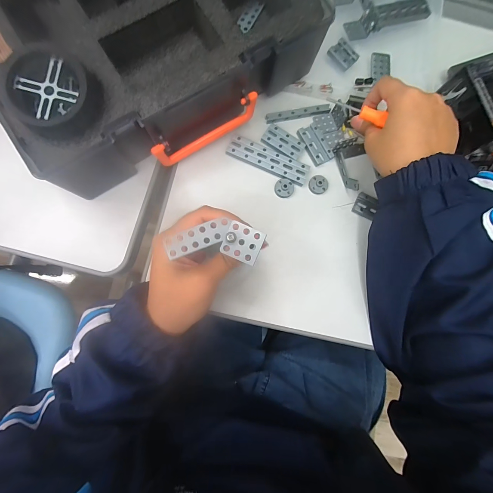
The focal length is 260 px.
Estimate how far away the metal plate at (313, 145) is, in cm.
30.0
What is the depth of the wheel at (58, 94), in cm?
20.8
